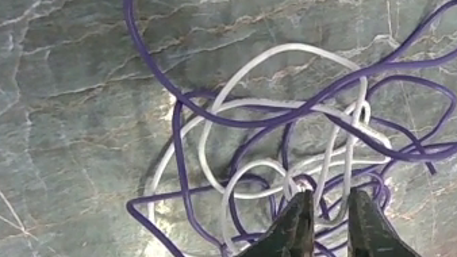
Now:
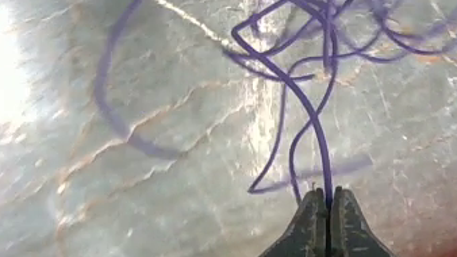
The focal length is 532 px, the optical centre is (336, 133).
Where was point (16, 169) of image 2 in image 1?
out of view
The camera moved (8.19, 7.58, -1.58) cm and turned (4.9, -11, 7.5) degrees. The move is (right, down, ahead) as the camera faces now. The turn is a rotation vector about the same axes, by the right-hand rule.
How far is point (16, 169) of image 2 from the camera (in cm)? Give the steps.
Same point in image 1: out of view, so can't triangulate
Depth ≈ 20.4 cm
